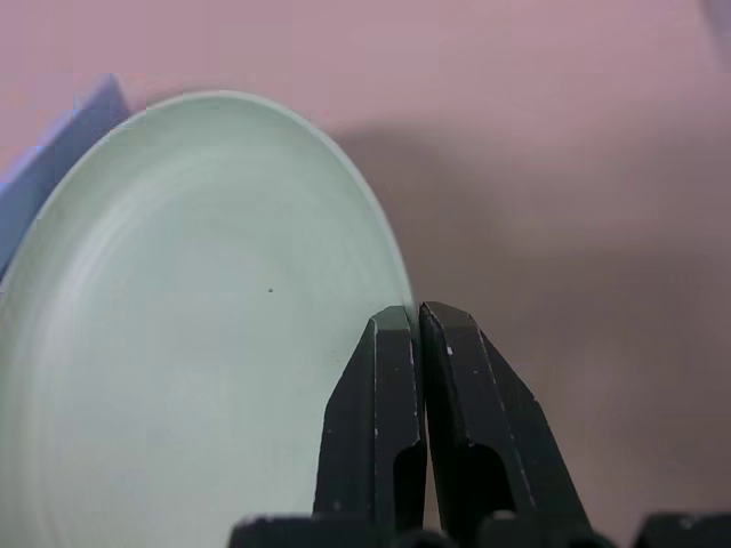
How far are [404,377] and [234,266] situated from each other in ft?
0.290

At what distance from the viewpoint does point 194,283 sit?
6.08 inches

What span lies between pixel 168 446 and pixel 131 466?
20mm

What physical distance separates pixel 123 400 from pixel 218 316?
5.4cm

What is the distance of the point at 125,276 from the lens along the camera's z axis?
176 mm

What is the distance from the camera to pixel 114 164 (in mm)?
168

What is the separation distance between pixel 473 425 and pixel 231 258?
0.102m

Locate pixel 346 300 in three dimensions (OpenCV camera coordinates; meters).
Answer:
(-0.003, 0.007, 0.120)

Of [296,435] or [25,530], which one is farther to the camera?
[25,530]

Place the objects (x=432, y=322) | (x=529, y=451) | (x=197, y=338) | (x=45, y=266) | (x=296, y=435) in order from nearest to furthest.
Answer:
(x=529, y=451) < (x=432, y=322) < (x=296, y=435) < (x=197, y=338) < (x=45, y=266)

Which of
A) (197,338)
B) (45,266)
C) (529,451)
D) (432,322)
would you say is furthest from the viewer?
(45,266)

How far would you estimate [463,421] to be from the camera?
0.217ft

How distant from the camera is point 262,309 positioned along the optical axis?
0.442 feet

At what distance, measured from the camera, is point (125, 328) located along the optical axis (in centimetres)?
17.1

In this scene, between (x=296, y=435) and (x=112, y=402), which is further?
(x=112, y=402)

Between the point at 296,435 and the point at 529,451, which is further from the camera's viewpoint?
the point at 296,435

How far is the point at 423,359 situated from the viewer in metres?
0.086

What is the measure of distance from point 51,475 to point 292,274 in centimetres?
13.4

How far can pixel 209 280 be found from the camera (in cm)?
15.0

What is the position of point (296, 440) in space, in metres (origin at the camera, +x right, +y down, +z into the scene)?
(-0.016, 0.044, 0.120)

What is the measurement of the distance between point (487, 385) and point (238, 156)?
113mm

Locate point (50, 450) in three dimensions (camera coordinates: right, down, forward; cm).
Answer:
(-12.1, 7.0, 17.7)

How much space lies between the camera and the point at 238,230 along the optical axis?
146 millimetres
